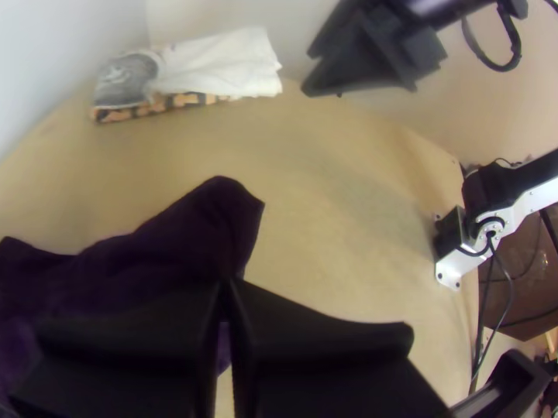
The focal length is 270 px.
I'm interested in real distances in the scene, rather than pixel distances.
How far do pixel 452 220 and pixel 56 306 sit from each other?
467 mm

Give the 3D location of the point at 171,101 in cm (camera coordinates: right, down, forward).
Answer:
(-15.5, -16.4, 35.6)

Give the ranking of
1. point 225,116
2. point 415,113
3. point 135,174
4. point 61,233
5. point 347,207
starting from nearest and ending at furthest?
1. point 61,233
2. point 135,174
3. point 347,207
4. point 225,116
5. point 415,113

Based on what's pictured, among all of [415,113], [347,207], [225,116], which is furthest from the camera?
[415,113]

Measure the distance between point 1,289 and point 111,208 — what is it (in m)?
0.165

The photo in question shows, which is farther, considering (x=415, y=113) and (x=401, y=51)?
(x=415, y=113)

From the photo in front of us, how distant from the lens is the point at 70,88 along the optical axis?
49.1 centimetres

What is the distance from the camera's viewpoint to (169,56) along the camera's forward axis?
0.370 m

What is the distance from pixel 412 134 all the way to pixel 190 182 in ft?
1.448

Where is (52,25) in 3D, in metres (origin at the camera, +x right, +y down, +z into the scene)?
(-0.486, -0.444, 0.333)

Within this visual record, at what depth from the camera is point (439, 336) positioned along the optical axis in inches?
10.22

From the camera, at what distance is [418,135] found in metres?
0.493

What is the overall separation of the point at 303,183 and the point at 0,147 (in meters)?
0.639

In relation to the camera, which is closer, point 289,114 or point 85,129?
point 85,129

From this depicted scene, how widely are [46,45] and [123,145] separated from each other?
0.431 metres

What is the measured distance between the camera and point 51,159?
0.270 m

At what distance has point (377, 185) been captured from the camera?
367mm

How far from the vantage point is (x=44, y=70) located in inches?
14.99

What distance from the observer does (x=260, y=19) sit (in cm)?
70.5

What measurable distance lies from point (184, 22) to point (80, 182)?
2.438 ft

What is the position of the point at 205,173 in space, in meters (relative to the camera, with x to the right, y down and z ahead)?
(-0.087, -0.043, 0.310)

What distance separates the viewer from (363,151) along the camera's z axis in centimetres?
40.4
